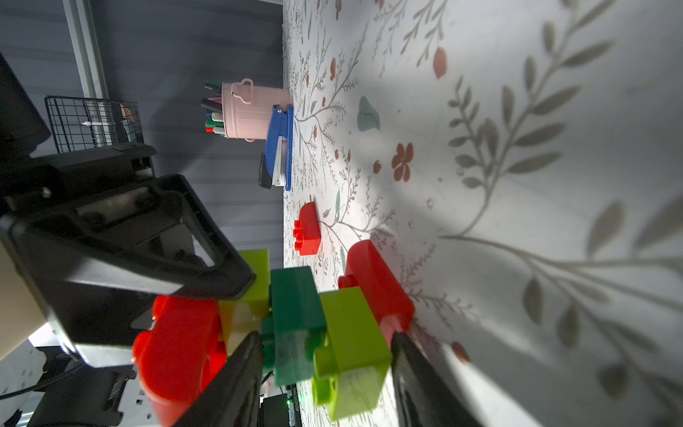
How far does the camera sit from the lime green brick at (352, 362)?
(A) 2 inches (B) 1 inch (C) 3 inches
(C)

